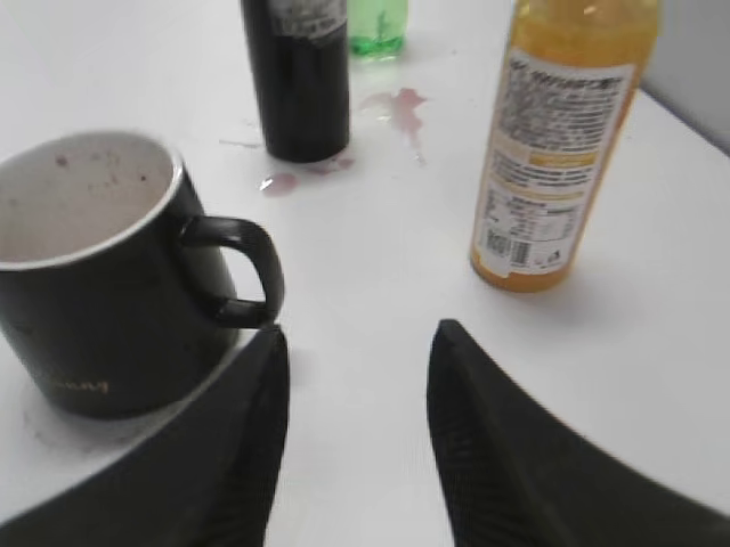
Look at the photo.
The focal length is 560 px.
Give me the direct distance from the spot at pixel (706,81) to the spot at pixel (139,181). (Unit: centimetres)
34.1cm
Give me the direct distance from the juice bottle at pixel (561,137) to the spot at pixel (327,396). (Unit: centimetres)
14.0cm
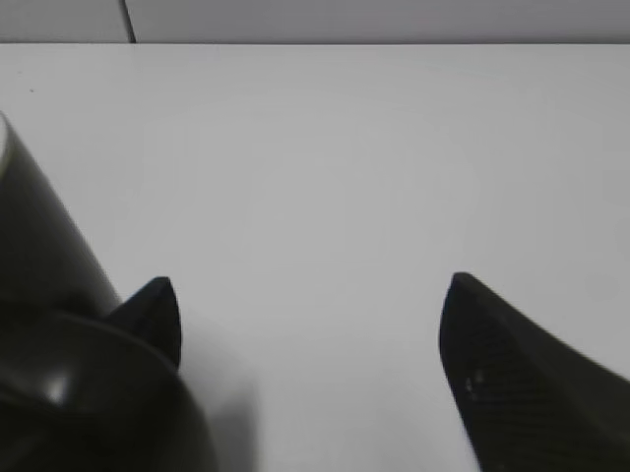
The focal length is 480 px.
Give me the direct distance from the mug at pixel (39,266) to the spot at pixel (525,415). (Unit: centimetres)
8.5cm
Give me the direct distance from the spot at pixel (507,225) to the spot at pixel (222,402). (Unit: centimetres)
12.4cm
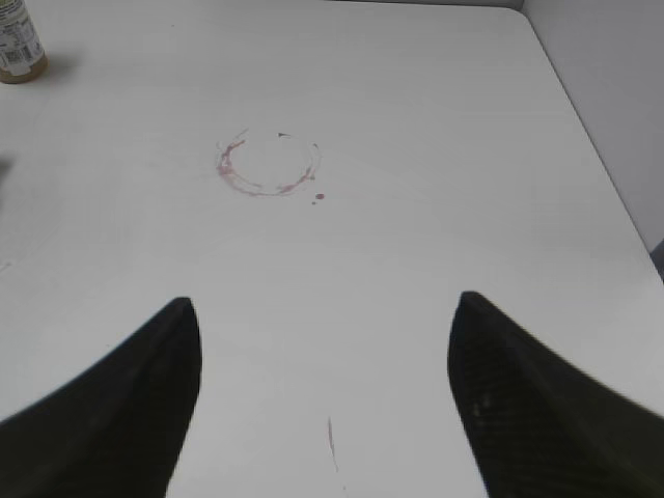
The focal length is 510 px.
Give me the direct distance from the spot at pixel (461,239) to the spot at pixel (328,257). (Unit: centimetres)
11.0cm
Give me the direct distance from the spot at pixel (639,196) to the spot at pixel (385,296). (Unit: centimetres)
24.3cm
